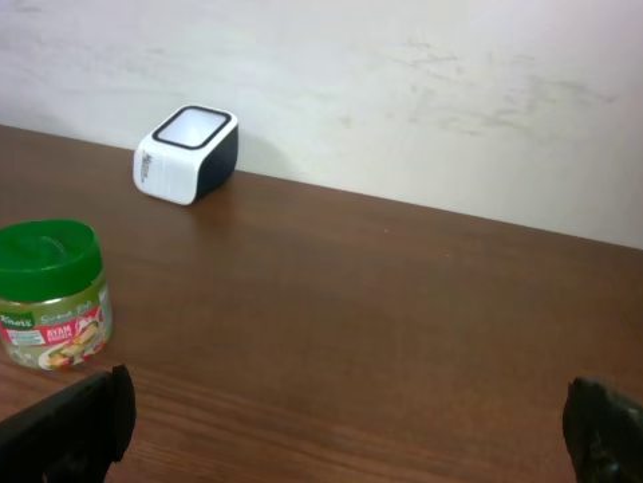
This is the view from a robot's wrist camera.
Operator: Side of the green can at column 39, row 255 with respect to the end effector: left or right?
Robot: Left, that's it.
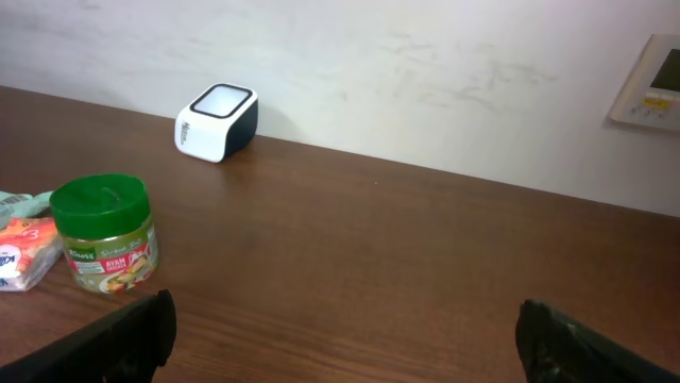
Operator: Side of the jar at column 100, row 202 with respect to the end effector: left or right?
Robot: Left, that's it.
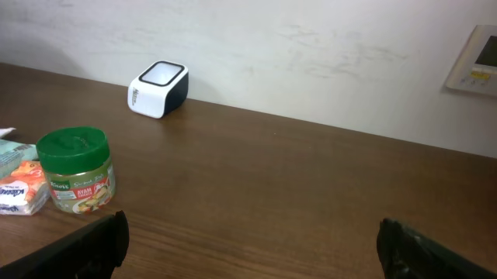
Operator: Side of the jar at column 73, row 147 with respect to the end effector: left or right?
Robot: Left, that's it.
